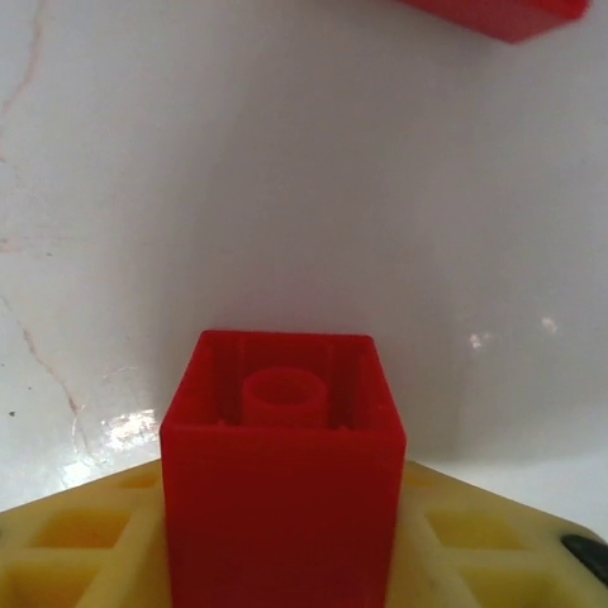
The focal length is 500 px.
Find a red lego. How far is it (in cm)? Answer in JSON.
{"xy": [283, 437], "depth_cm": 6.5}
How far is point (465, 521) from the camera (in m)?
0.071
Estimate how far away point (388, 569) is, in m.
0.072
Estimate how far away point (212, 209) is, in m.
0.086
